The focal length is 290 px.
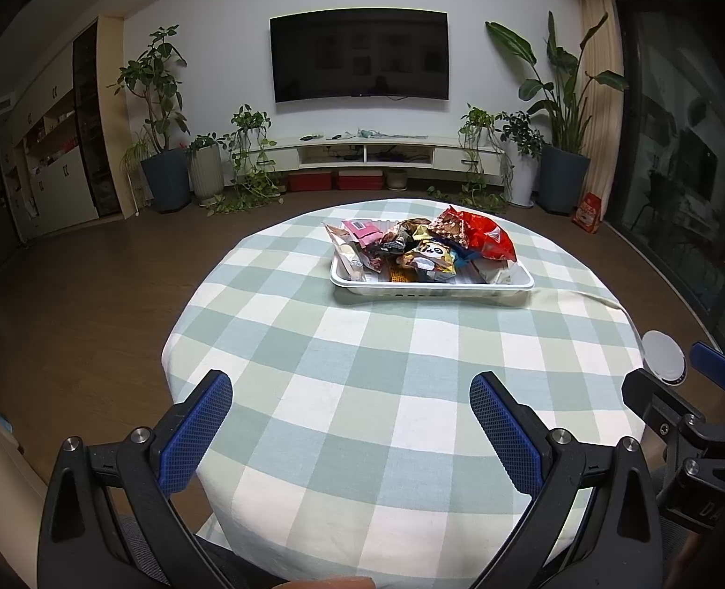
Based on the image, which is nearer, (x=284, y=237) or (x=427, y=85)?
(x=284, y=237)

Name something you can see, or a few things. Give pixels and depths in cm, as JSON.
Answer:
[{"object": "snacks", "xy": [423, 249], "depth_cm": 37.5}, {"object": "round table", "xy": [407, 390], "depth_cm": 26.3}, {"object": "white tray", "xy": [432, 287], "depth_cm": 34.2}]

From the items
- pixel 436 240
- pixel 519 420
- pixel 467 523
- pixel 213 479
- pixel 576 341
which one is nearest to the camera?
pixel 519 420

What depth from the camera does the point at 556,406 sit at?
230 millimetres

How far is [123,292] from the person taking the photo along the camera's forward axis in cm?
125.2

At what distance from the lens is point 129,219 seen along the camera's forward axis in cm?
216.2

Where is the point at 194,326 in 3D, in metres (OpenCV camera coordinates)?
(-0.213, 0.042, 0.326)

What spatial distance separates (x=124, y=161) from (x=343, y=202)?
2.241 metres

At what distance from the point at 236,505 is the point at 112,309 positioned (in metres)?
1.582

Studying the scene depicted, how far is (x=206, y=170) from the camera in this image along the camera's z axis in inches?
77.48

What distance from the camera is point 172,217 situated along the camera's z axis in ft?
6.701

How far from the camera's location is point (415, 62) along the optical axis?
1.731m

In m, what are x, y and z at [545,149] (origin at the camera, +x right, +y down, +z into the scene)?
(1.532, -1.194, 1.841)

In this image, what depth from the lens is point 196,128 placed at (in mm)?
1987

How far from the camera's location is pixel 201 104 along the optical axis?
185.8 centimetres

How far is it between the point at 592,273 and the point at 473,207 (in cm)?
171.9

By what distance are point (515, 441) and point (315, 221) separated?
1.804 ft

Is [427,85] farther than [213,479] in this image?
Yes
